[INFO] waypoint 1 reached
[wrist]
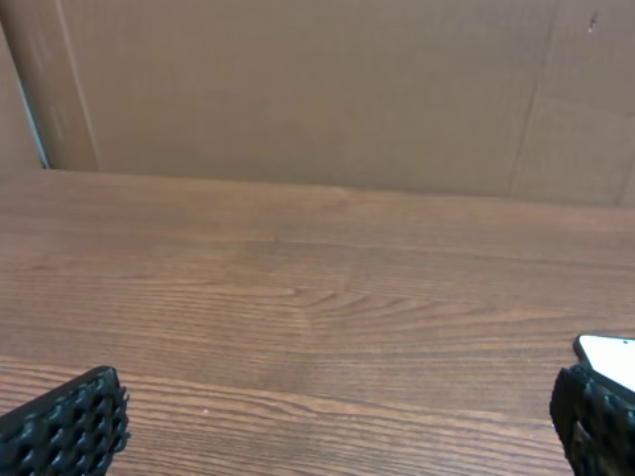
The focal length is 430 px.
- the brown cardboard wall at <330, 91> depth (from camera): 581 mm
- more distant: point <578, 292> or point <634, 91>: point <634, 91>
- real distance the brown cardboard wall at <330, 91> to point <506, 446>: 467 mm
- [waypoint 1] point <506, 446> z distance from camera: 266 mm
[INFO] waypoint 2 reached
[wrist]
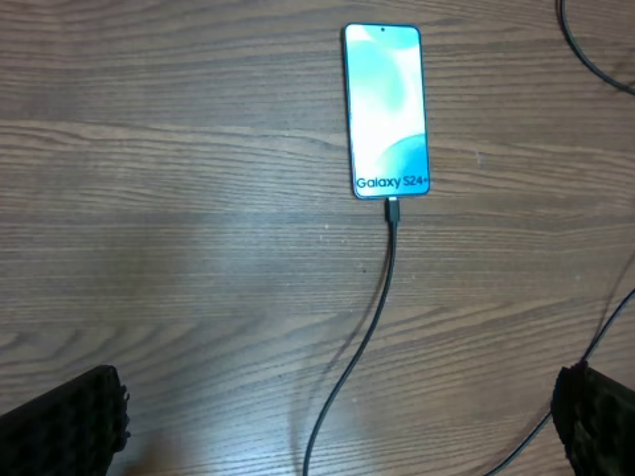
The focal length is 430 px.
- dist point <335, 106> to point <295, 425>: 289 mm
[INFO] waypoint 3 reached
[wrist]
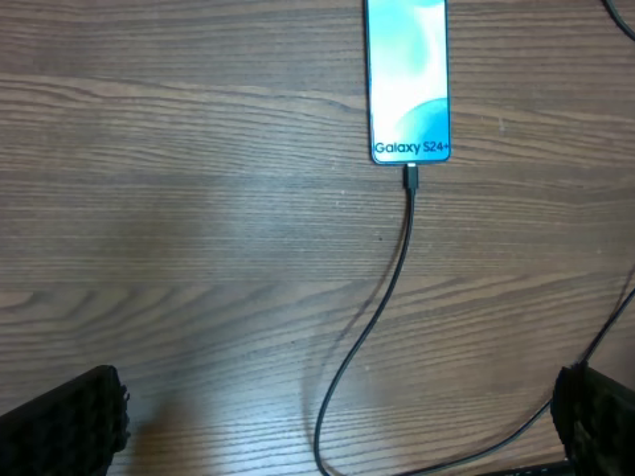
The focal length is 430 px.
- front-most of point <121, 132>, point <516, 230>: point <121, 132>
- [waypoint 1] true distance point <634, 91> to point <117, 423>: 640 mm
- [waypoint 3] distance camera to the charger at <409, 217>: 386 mm
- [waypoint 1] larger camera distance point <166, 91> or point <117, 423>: point <166, 91>
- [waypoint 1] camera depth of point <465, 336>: 353 mm
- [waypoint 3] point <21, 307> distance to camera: 332 mm
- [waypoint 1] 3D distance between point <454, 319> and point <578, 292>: 137 mm
